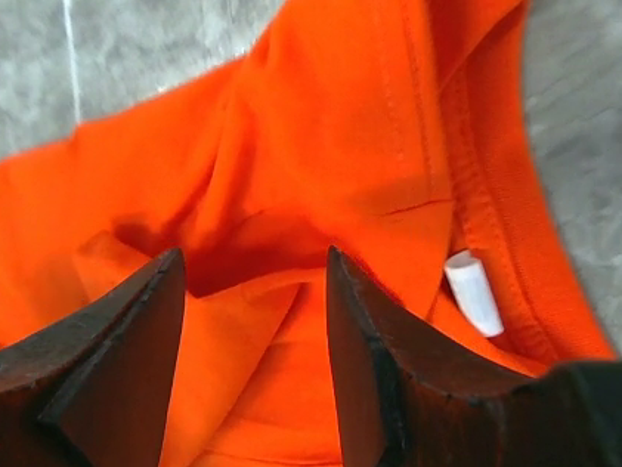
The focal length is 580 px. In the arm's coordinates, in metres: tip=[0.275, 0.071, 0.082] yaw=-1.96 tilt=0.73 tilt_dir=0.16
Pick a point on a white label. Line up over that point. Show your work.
White label: at (472, 291)
Spot straight below the gripper: (321, 213)
Gap right in the image ≈ 0.049 m
Gap up in the image ≈ -0.021 m
Image right, in the arm's axes = (cos(yaw), sin(yaw)) = (cos(-1.96), sin(-1.96)) = (-0.379, -0.925)
Image up, in the arm's axes = (-sin(yaw), cos(yaw)) = (0.925, -0.379)
Move = gap right × image right + gap up × image up = 0.049 × (-0.379, -0.925) + (-0.021) × (0.925, -0.379) = (-0.038, -0.037) m
New position = tip + move = (0.275, 0.071) + (-0.038, -0.037) = (0.237, 0.034) m
Distance to move = √((-0.038)² + (-0.037)²) = 0.053 m
Lined up already (within 0.02 m)? 0.053 ≥ 0.02, so no
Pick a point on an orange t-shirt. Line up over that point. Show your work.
Orange t-shirt: at (277, 136)
Spot straight below the gripper: (321, 213)
Gap right in the image ≈ -0.013 m
Gap up in the image ≈ 0.025 m
Image right, in the arm's axes = (cos(yaw), sin(yaw)) = (cos(-1.96), sin(-1.96)) = (-0.379, -0.925)
Image up, in the arm's axes = (-sin(yaw), cos(yaw)) = (0.925, -0.379)
Move = gap right × image right + gap up × image up = -0.013 × (-0.379, -0.925) + 0.025 × (0.925, -0.379) = (0.028, 0.003) m
New position = tip + move = (0.275, 0.071) + (0.028, 0.003) = (0.303, 0.074) m
Distance to move = √(0.028² + 0.003²) = 0.028 m
Lined up already (within 0.02 m)? 0.028 ≥ 0.02, so no
